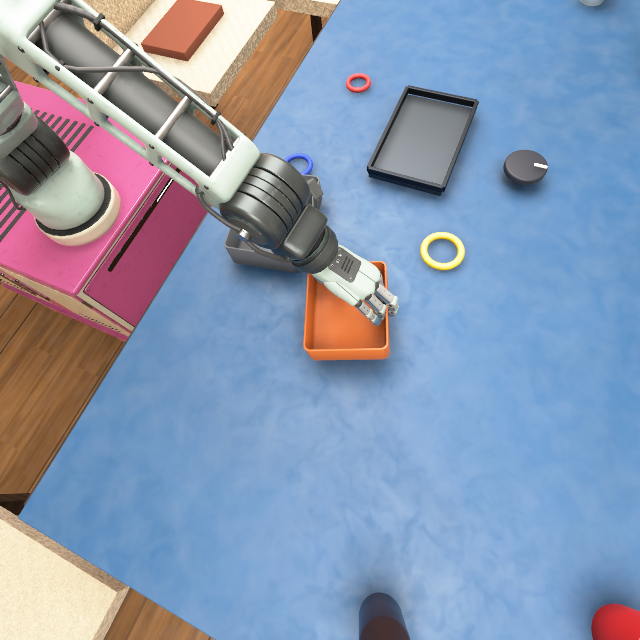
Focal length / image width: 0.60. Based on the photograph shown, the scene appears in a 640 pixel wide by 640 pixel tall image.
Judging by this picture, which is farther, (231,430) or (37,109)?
(37,109)

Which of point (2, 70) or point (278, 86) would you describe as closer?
point (2, 70)

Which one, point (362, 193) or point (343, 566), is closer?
point (343, 566)

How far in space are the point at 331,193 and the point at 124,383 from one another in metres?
0.493

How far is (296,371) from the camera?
0.615 metres

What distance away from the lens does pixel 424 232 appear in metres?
0.689

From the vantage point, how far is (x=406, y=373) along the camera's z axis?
0.598 meters

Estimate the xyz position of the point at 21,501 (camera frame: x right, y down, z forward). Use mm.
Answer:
(-762, 463, 998)

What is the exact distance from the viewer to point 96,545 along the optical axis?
0.547 metres

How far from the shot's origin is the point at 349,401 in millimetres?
590

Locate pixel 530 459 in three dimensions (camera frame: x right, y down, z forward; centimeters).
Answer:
(28.9, 19.2, 53.7)

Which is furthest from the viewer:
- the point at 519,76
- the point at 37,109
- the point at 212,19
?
the point at 212,19

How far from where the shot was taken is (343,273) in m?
0.501

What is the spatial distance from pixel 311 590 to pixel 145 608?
0.973 m

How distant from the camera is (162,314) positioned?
26.61 inches

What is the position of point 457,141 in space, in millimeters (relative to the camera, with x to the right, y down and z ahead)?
(261, -339, 744)

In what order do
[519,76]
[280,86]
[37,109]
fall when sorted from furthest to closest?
[280,86]
[37,109]
[519,76]

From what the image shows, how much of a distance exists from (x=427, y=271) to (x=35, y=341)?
1.575 meters

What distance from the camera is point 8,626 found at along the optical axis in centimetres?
73.9

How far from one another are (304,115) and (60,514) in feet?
2.729

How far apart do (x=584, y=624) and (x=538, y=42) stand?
3.417ft

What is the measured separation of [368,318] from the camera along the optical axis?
0.549 metres

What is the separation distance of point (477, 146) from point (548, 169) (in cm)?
13.4
